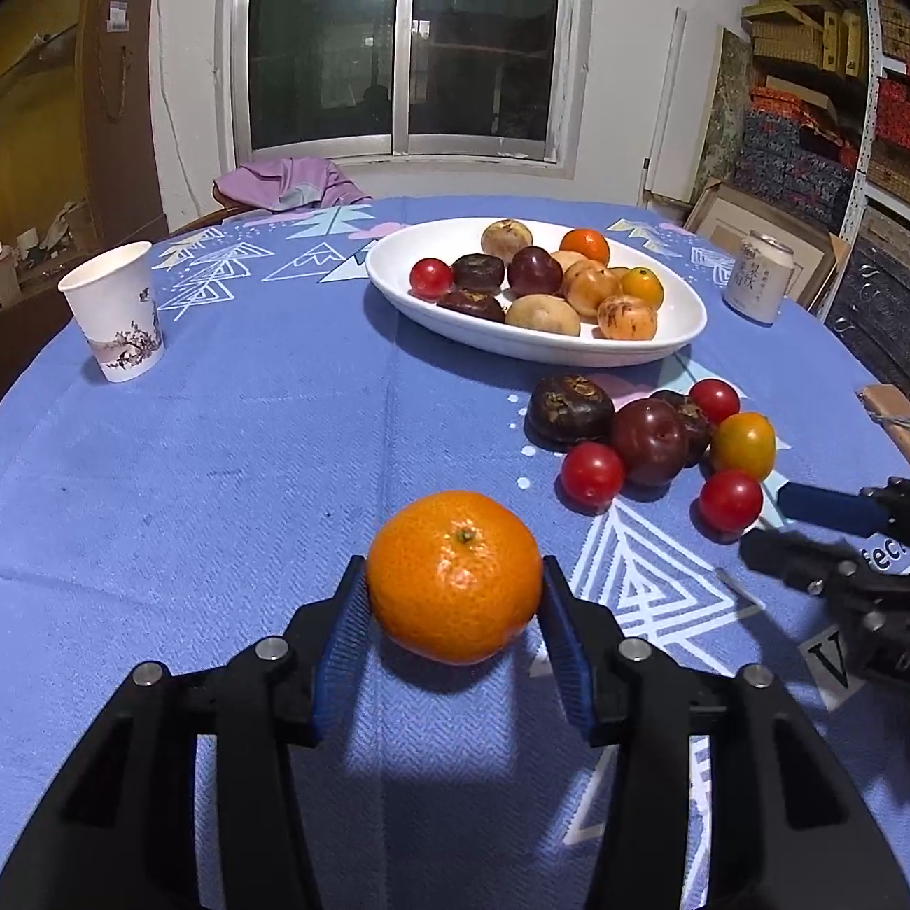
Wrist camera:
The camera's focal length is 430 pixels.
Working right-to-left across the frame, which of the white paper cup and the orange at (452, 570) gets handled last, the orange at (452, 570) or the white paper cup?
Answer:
The white paper cup.
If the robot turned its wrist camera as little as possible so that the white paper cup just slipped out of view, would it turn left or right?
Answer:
Right.
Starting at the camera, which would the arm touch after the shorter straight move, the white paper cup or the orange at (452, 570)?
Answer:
The orange.
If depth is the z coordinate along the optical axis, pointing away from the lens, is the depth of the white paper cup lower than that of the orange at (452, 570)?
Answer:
No.
